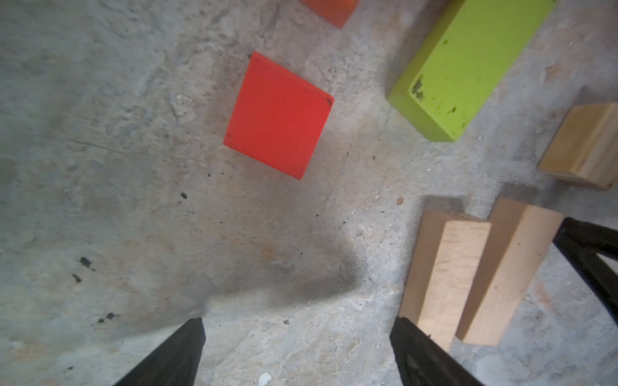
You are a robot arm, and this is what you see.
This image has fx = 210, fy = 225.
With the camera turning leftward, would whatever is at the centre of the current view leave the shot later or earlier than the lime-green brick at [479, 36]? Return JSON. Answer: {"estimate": "later"}
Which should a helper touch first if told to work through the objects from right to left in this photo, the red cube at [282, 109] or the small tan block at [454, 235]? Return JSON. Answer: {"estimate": "the small tan block"}
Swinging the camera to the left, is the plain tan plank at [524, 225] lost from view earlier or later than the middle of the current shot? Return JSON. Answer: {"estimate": "earlier"}
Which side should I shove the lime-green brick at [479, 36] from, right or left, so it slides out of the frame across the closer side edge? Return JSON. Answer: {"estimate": "left"}
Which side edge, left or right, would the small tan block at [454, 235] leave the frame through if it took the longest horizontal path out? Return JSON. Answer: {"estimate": "left"}
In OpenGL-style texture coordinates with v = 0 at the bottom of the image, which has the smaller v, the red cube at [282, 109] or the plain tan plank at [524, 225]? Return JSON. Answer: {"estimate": "the plain tan plank"}
